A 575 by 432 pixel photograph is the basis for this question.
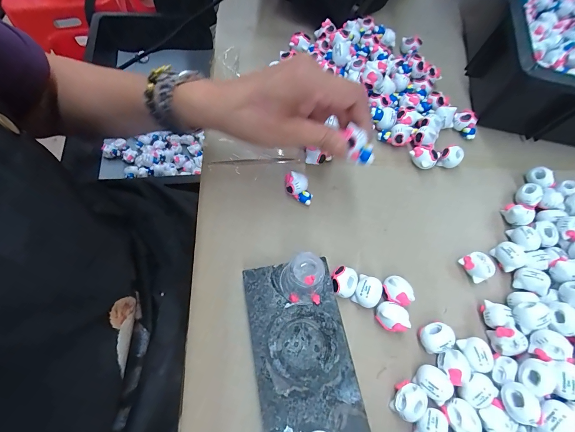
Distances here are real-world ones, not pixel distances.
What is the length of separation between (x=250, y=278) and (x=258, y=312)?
29mm

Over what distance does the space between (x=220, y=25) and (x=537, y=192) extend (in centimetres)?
43.0

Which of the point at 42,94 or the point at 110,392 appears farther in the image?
the point at 42,94

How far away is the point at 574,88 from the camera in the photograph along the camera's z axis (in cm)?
28.8

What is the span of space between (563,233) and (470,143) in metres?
0.131

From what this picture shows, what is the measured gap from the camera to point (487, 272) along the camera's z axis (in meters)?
0.265

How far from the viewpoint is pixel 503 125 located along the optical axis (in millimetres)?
350

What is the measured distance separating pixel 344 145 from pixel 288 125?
0.161ft

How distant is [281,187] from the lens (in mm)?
299

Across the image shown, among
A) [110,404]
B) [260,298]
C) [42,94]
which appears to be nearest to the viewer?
[110,404]

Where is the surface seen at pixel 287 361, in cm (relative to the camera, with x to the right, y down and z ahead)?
(0.0, 10.9, 22.2)

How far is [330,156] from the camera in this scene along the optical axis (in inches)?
12.10

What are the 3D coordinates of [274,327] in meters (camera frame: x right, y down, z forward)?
(-0.010, 0.088, 0.232)

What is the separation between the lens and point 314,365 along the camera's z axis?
222 mm

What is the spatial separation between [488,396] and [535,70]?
30.1cm

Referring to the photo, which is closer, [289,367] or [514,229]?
[289,367]

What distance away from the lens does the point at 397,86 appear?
362 mm

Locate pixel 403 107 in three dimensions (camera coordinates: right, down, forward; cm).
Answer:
(13.4, -12.6, 34.4)

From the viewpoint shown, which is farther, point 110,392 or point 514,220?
point 514,220

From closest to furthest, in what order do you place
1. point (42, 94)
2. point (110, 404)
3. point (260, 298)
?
point (110, 404), point (260, 298), point (42, 94)

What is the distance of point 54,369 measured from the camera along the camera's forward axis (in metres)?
0.158

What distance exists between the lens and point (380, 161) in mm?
328

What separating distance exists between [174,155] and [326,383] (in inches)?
19.81
